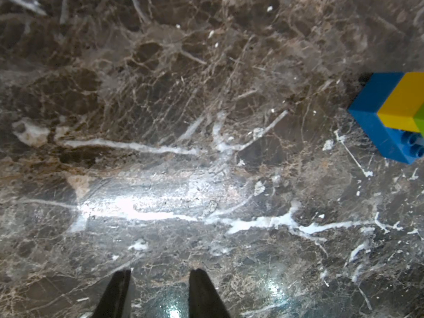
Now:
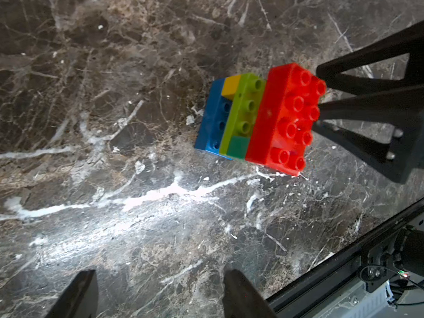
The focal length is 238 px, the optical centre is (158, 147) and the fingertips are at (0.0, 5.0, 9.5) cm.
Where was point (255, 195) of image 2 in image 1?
[364, 244]
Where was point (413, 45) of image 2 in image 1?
out of view
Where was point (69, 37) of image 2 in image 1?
[232, 15]
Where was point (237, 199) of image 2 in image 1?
[344, 245]
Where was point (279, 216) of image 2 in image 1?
[378, 273]
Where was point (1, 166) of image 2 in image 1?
[122, 157]
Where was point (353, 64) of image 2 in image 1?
out of view
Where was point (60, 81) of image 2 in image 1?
[208, 68]
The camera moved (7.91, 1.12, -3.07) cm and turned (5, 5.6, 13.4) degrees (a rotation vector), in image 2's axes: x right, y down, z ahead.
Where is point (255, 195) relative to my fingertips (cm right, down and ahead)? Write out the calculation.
In image 1: (364, 244)
Lens distortion: small
With the camera's turn undone = (364, 244) rotated by (-5, -5.6, -13.4) degrees = (349, 214)
Shift in x = 349 - 255 = 94 px
Pixels from centre = 349 - 158 = 191 px
Depth = (focal length * move right - pixels from centre * move ahead) / shift = (238 * 7.91 - 191 * (-3.07)) / 94 = (1882.58 - (-586.37)) / 94 = 2468.95 / 94 = 26.3 cm
Right of the camera: about 10.8 cm
Down from the camera: about 5.0 cm
From the fingertips = (right, down, depth) - fingertips = (10.8, 5.0, 26.3) - (0.0, 5.0, 9.5) = (10.8, 0.0, 16.8) cm
Is that point where the fingertips would close? no
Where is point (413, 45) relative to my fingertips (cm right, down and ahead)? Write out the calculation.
In image 1: out of view, so can't triangulate
Depth: about 16.6 cm
Right of the camera: about 17.9 cm
Down from the camera: about -6.7 cm
From the fingertips = (right, down, depth) - fingertips = (17.9, -6.7, 16.6) - (0.0, 5.0, 9.5) = (17.9, -11.7, 7.1) cm
Is that point where the fingertips would close? no
